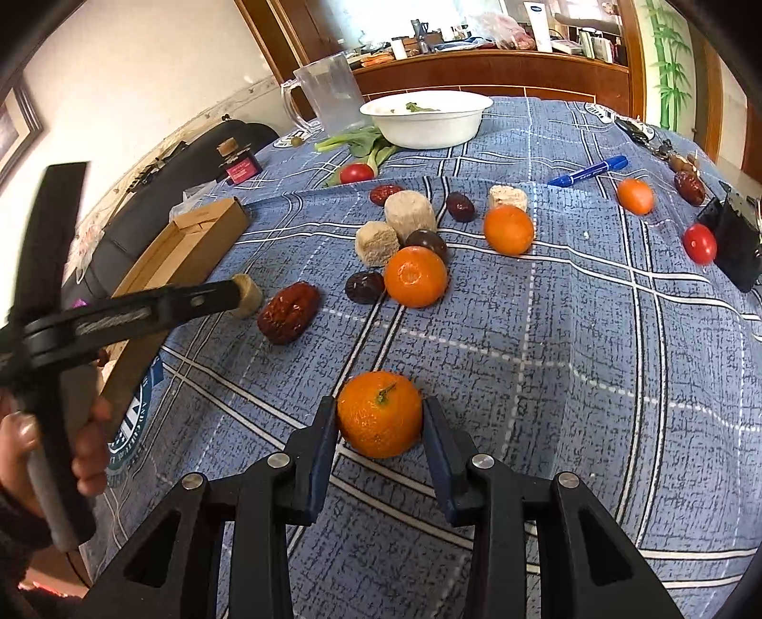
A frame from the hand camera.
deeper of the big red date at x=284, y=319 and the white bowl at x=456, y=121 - the white bowl
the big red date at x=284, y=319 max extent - 4.4 centimetres
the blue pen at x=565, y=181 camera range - 18.3 centimetres
